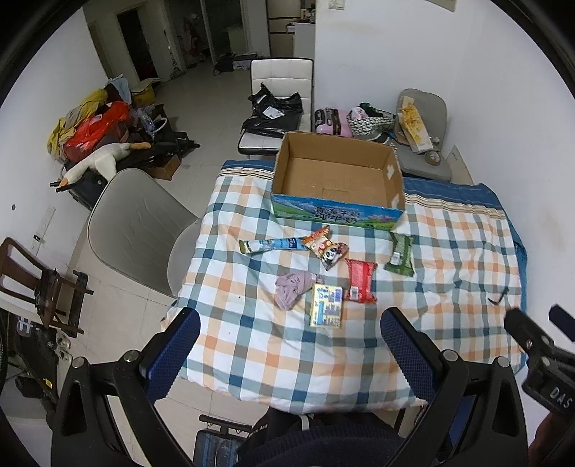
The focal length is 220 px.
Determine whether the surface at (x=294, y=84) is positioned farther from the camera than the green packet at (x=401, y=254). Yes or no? yes
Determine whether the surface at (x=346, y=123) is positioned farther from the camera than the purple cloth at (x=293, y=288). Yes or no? yes
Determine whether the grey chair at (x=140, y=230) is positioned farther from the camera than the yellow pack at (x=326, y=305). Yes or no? yes
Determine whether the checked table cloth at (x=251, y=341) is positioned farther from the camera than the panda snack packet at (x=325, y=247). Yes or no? no
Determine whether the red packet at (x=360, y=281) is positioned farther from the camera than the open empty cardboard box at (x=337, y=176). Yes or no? no
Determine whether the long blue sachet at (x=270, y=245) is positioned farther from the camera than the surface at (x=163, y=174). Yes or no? no
